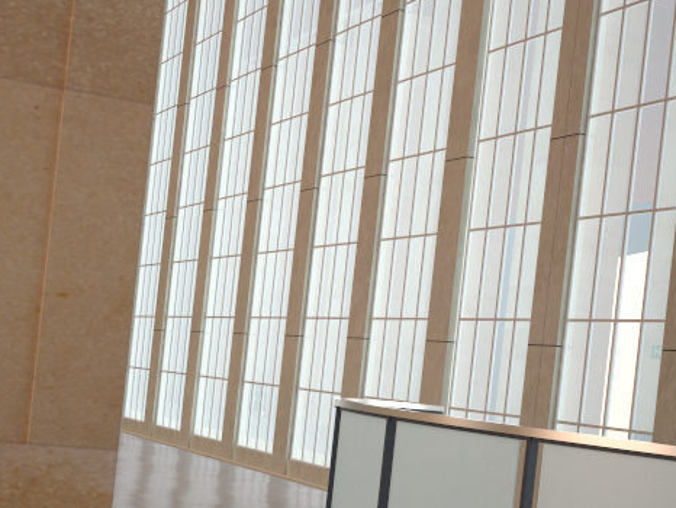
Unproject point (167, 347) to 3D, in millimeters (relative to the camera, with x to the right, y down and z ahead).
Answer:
(-5197, 2843, 38863)

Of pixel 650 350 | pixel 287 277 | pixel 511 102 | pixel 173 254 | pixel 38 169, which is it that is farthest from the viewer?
pixel 173 254

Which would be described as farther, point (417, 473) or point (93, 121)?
point (417, 473)

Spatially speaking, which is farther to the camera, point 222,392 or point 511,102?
point 222,392

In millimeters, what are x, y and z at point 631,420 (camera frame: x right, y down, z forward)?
(4430, 2529, 19726)

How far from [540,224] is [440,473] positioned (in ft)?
35.0

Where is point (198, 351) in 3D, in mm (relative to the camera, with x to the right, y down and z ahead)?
(-3956, 2761, 36085)

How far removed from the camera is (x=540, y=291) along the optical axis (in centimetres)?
2208

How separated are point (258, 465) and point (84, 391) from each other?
2446 cm

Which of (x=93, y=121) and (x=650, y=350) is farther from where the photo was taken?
(x=650, y=350)

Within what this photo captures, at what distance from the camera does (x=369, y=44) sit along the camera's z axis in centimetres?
2938

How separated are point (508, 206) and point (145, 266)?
20406mm

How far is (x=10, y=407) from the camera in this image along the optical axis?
724 centimetres

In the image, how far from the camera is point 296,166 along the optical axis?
1261 inches

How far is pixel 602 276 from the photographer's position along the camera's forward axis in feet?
68.7

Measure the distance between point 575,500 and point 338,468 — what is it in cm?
484

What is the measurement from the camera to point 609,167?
2120 cm

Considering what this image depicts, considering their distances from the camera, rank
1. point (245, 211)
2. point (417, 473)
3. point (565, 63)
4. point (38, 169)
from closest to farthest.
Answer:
1. point (38, 169)
2. point (417, 473)
3. point (565, 63)
4. point (245, 211)

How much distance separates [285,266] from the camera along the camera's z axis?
31830 millimetres

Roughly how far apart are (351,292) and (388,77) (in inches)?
183

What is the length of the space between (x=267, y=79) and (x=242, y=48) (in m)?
2.71

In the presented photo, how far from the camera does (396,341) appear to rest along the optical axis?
26442 millimetres

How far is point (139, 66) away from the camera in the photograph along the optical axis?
7.66m
